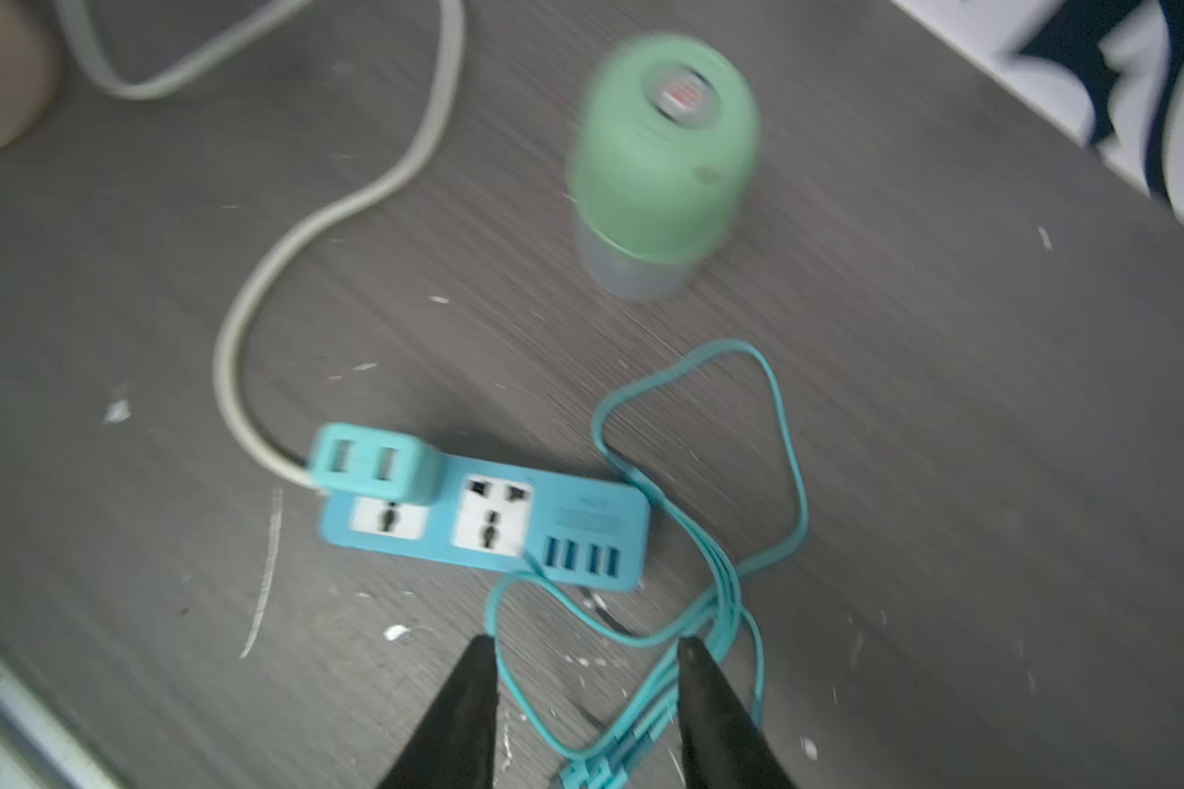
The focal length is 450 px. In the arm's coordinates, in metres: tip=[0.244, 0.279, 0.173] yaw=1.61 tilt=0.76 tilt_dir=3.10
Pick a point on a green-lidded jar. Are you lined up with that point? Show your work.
Green-lidded jar: at (665, 154)
Where the gripper would land, going straight down: (589, 589)
Offset right in the image: about 0.026 m
Offset up in the image: about 0.169 m
Image right, in the arm's axes = (cos(yaw), sin(yaw)) = (cos(1.61), sin(1.61)) = (-0.039, 0.999)
Image up, in the arm's axes = (-sin(yaw), cos(yaw)) = (-0.999, -0.039)
Move = offset right * image right + offset up * image up = 0.026 * (-0.039, 0.999) + 0.169 * (-0.999, -0.039) = (-0.170, 0.019) m
New position = tip + move = (0.244, 0.279) + (-0.170, 0.019) = (0.074, 0.298) m
Length of the move = sqrt((-0.170)^2 + 0.019^2) = 0.171 m
Lined up (within 0.02 m)? 0.171 >= 0.02, so no
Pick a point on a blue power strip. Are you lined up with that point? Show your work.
Blue power strip: at (414, 501)
Where the gripper would land, going straight down: (589, 589)
Offset right in the image: about -0.079 m
Offset up in the image: about 0.038 m
Image right, in the arm's axes = (cos(yaw), sin(yaw)) = (cos(1.61), sin(1.61)) = (-0.039, 0.999)
Image up, in the arm's axes = (-sin(yaw), cos(yaw)) = (-0.999, -0.039)
Move = offset right * image right + offset up * image up = -0.079 * (-0.039, 0.999) + 0.038 * (-0.999, -0.039) = (-0.035, -0.080) m
New position = tip + move = (0.244, 0.279) + (-0.035, -0.080) = (0.209, 0.199) m
Length of the move = sqrt((-0.035)^2 + (-0.080)^2) = 0.087 m
Lined up (within 0.02 m)? 0.087 >= 0.02, so no
